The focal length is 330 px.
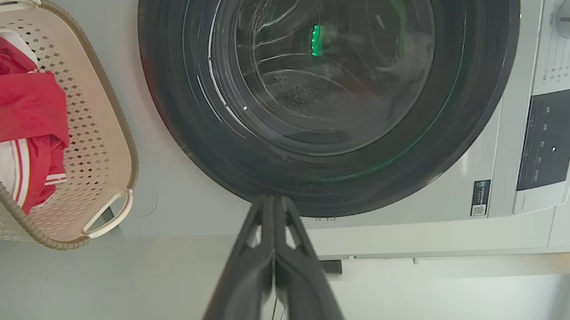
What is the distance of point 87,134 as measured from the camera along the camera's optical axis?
50.6 cm

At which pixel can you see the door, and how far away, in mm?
(328, 51), 496 mm

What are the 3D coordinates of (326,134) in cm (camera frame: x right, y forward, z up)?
(6.6, 52.1, 4.0)

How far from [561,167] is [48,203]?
0.751 meters

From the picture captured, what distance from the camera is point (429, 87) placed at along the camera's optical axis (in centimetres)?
46.1

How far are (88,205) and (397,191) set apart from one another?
444 mm

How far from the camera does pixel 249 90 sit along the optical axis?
51.2 cm

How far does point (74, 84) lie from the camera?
18.54 inches

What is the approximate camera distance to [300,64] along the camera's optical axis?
50.9cm

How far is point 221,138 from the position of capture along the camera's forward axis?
19.47 inches

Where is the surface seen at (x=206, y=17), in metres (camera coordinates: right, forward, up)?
(-0.106, 0.450, 0.194)

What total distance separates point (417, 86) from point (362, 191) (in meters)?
0.171

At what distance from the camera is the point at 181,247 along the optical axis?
2.873 ft

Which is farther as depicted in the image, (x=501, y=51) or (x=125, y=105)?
(x=125, y=105)

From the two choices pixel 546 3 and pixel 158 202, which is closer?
pixel 546 3

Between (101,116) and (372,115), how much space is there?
41.4 centimetres

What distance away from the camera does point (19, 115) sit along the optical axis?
37.4 centimetres
